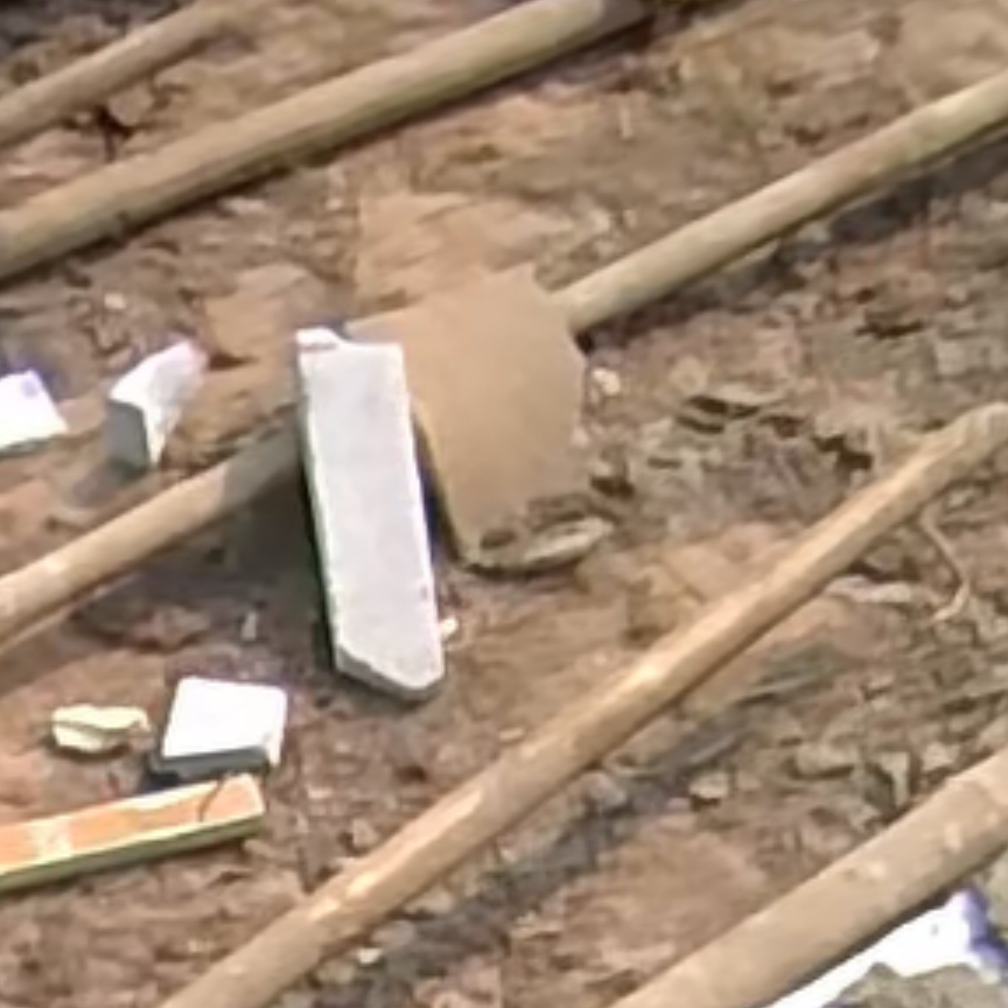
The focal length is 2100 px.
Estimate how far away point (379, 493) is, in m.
1.47
